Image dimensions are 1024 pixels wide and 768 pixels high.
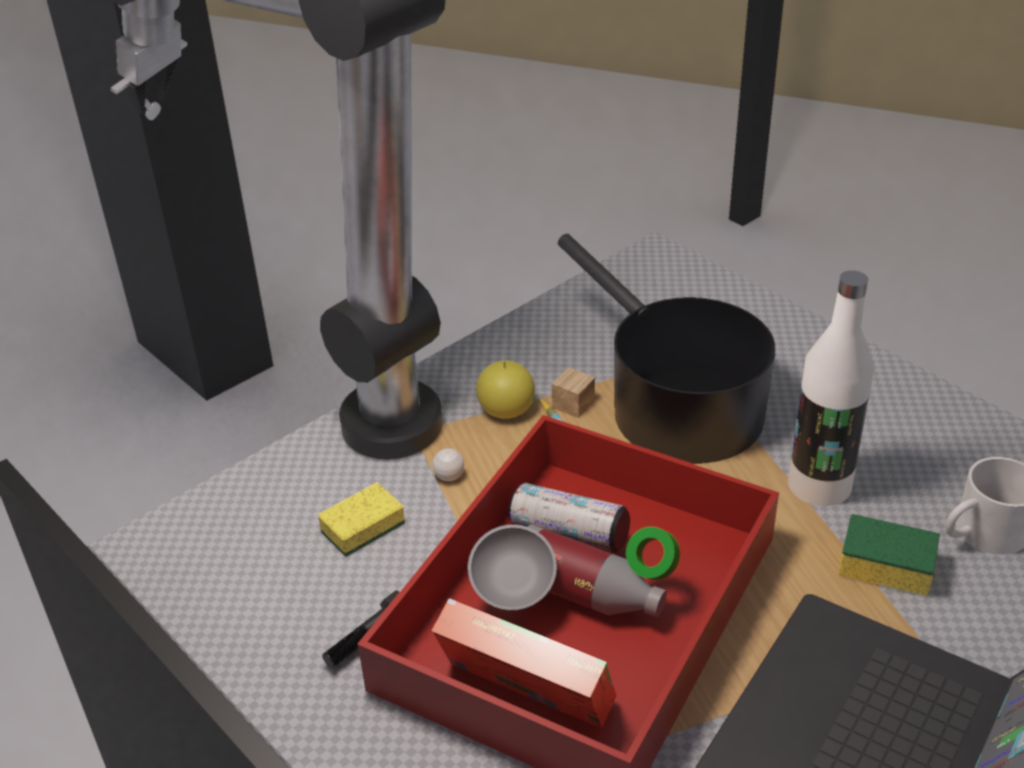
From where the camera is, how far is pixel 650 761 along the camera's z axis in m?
1.238

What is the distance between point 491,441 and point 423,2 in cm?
59.1

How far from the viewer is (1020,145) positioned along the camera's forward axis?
4005 mm

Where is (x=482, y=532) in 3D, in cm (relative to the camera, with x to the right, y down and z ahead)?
(-3.4, 17.1, 146.9)

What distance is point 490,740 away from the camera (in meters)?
1.261

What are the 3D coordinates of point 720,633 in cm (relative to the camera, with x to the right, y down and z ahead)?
(22.3, 26.7, 136.5)

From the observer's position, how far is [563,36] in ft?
14.742

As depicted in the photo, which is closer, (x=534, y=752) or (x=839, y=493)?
(x=534, y=752)

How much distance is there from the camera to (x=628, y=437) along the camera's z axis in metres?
1.618

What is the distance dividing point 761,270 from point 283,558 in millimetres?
2295

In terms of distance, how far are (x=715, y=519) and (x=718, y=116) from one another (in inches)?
115.98

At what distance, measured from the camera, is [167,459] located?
296.9cm

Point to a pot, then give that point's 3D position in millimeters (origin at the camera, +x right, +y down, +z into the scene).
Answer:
(688, 362), at (239, -29, 1725)

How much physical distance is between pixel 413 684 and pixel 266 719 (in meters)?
0.162

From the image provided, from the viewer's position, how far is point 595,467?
5.080ft

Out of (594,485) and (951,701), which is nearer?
(951,701)

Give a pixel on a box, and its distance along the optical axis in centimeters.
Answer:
[526,662], 124.1 centimeters

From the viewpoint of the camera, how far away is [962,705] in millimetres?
1276

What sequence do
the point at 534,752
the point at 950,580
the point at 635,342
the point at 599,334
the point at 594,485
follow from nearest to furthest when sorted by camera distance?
the point at 534,752
the point at 950,580
the point at 594,485
the point at 635,342
the point at 599,334
